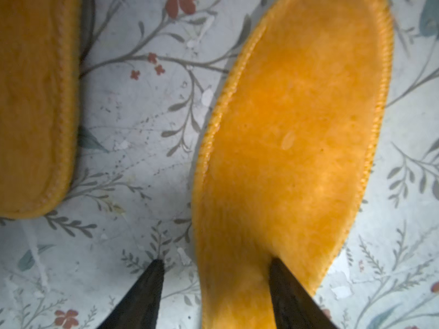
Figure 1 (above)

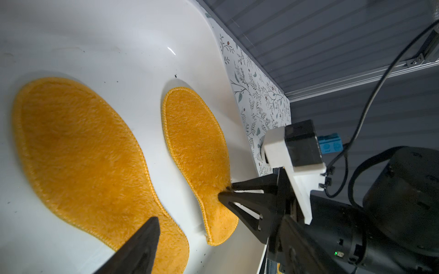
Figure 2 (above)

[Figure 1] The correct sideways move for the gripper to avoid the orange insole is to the left.
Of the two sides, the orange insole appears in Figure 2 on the left.
